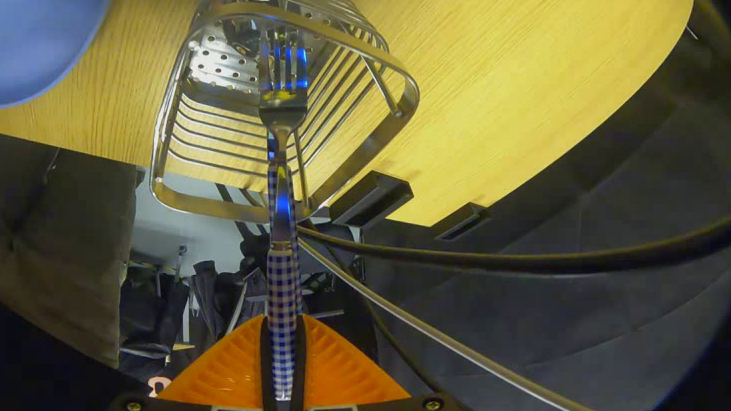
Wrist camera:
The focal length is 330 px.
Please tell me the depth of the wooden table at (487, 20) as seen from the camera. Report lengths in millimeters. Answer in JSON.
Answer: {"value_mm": 197}
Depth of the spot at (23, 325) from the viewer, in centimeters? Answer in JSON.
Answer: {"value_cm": 17.7}
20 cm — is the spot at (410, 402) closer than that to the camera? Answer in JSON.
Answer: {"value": true}
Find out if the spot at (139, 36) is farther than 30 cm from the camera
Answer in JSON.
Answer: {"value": false}
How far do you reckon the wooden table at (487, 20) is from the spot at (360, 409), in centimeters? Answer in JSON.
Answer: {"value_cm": 26.6}
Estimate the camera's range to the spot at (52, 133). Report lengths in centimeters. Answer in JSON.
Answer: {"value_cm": 17.4}
